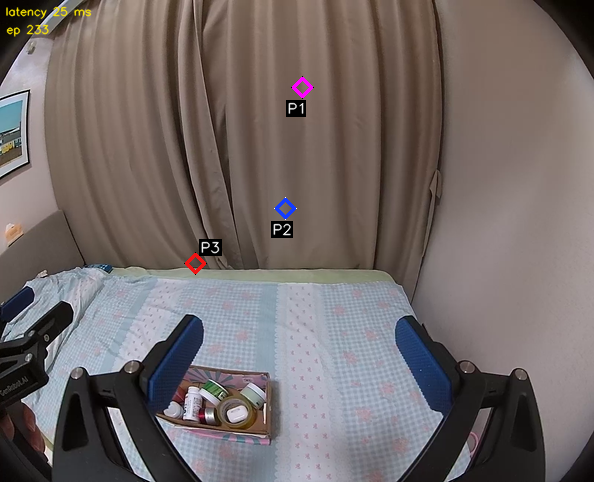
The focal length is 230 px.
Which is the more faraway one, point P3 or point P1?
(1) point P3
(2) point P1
1
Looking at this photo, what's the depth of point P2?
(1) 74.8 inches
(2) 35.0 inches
2
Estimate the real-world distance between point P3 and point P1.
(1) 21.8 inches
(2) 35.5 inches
2
